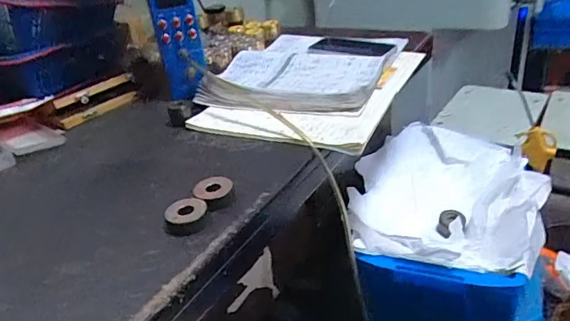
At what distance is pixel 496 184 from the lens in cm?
75.0

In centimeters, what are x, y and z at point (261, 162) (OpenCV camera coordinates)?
(-2.8, 0.2, 53.9)

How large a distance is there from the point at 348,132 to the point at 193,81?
0.255 meters

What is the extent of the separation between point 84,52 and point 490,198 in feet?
2.412

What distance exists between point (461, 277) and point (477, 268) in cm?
2.5

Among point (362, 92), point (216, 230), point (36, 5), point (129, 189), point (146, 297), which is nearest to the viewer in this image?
point (146, 297)

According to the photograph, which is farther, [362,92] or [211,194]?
[362,92]

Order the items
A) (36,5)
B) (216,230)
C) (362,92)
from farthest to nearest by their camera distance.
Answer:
(36,5) → (362,92) → (216,230)

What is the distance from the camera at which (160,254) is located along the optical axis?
420 mm

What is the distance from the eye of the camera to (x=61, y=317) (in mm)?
368

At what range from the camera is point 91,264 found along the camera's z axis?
42.3 centimetres

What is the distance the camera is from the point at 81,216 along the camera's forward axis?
488mm

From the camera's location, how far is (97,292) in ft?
1.272

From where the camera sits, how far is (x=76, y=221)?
18.99 inches

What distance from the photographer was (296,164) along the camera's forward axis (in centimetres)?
52.7

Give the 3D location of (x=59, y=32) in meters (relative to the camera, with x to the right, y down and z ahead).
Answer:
(-0.378, -0.215, 0.779)

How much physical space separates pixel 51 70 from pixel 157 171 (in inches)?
16.04

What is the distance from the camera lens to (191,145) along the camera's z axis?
0.593 metres

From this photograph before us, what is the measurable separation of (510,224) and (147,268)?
51.6cm

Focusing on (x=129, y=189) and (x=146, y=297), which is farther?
(x=129, y=189)

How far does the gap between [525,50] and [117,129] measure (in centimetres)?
154.9

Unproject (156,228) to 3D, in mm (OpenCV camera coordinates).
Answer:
(-126, 67, 458)

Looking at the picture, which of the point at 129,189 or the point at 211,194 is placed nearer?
the point at 211,194
